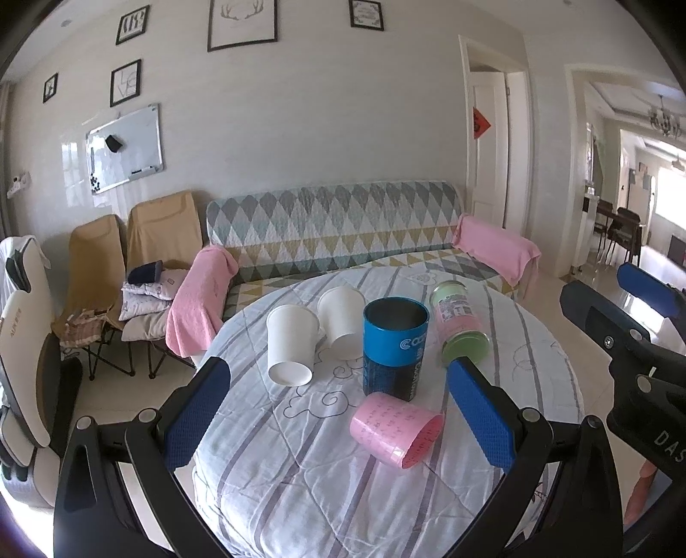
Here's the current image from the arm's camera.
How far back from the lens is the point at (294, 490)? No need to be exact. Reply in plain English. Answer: 18 cm.
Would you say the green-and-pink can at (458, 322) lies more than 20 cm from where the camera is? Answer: Yes
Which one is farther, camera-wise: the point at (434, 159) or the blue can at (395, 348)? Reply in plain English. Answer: The point at (434, 159) is further.
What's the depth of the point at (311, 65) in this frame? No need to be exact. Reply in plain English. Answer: About 117 cm from the camera.
